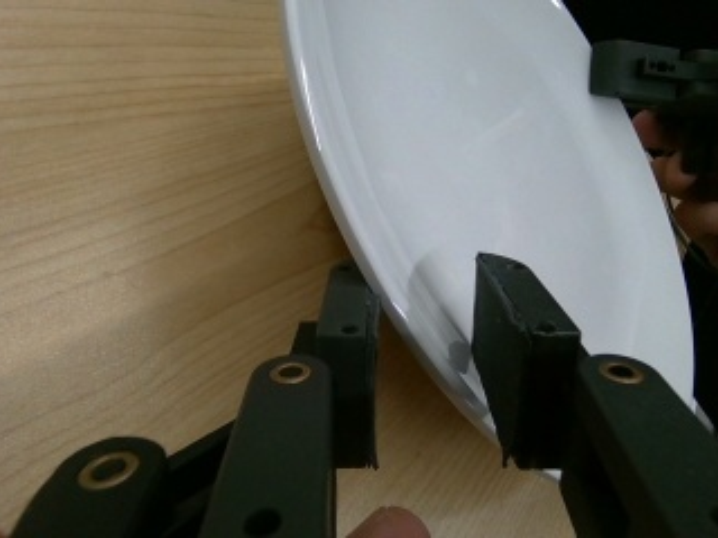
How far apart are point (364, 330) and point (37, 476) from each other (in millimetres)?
67

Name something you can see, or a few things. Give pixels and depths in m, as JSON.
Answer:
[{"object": "top plate", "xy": [492, 146], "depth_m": 0.188}]

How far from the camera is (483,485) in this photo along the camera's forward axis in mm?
144

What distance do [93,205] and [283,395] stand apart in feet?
0.274

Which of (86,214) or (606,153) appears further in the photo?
(606,153)

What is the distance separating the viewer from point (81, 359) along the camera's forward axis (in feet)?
0.340

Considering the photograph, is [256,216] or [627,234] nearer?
[256,216]

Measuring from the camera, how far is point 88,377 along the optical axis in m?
0.103

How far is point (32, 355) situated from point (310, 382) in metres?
0.066

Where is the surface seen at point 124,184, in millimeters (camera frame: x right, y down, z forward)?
(-60, -22, 127)

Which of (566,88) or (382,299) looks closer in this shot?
(382,299)

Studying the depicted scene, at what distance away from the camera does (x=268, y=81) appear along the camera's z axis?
6.93 inches

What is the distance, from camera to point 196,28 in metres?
0.169

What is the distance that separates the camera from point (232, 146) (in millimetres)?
153

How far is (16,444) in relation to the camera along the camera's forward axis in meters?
0.091

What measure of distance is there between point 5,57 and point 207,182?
0.183 feet

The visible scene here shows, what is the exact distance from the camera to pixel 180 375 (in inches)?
4.44

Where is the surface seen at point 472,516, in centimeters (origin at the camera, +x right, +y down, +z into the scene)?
(3.3, 7.1, 13.7)
